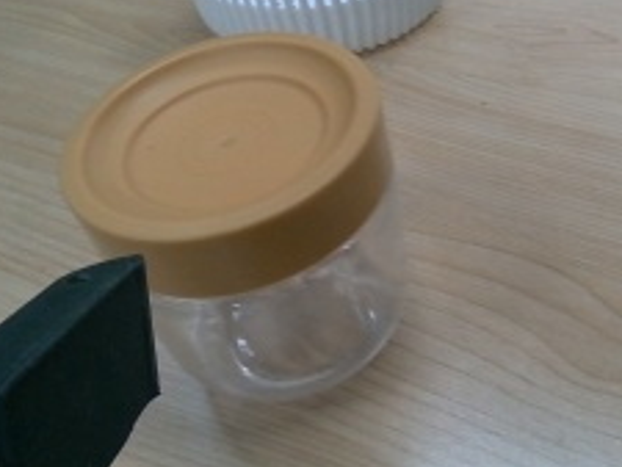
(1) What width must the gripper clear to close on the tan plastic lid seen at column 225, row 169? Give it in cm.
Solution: Roughly 7.2 cm
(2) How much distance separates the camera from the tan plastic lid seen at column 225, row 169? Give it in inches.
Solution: Roughly 5.7 in
